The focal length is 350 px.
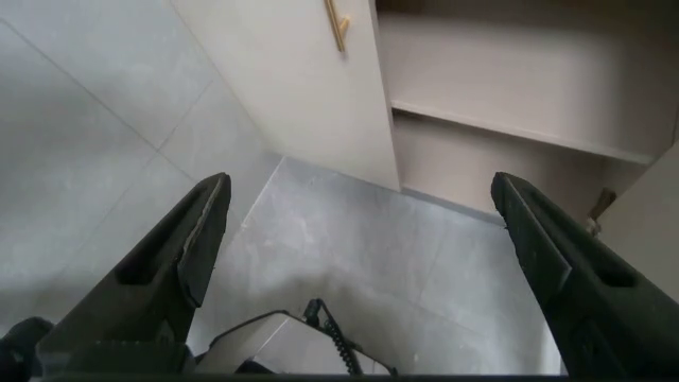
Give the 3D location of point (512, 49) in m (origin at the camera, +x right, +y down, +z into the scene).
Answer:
(0.298, -0.241, 0.593)

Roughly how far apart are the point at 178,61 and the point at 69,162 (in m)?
0.278

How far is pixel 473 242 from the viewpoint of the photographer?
0.876 metres

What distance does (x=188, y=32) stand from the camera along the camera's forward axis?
2.269 feet

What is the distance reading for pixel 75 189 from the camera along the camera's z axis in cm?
62.8

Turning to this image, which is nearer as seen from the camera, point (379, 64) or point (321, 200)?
point (379, 64)

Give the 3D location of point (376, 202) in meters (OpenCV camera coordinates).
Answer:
(0.108, 0.032, 0.989)

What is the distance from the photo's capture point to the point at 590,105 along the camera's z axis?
0.499 metres

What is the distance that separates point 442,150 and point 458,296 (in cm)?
35.0

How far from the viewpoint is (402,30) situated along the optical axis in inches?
26.74

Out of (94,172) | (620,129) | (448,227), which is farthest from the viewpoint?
(448,227)

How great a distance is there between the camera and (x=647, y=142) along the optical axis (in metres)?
0.449

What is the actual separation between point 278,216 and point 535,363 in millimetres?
732

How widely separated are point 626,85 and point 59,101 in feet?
2.831

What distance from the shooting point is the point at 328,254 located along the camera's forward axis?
3.161ft

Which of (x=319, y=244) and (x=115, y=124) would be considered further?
(x=319, y=244)

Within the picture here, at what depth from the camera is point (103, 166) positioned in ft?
2.146

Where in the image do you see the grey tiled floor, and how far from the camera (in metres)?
[350,255], 0.946 metres
